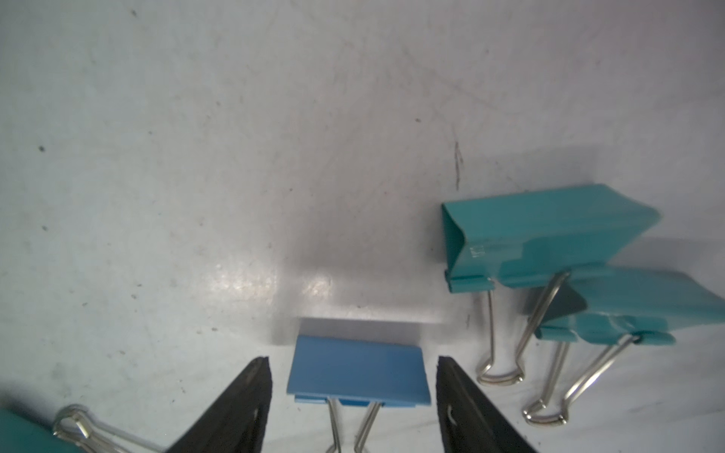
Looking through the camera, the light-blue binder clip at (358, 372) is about 9.3 centimetres away.
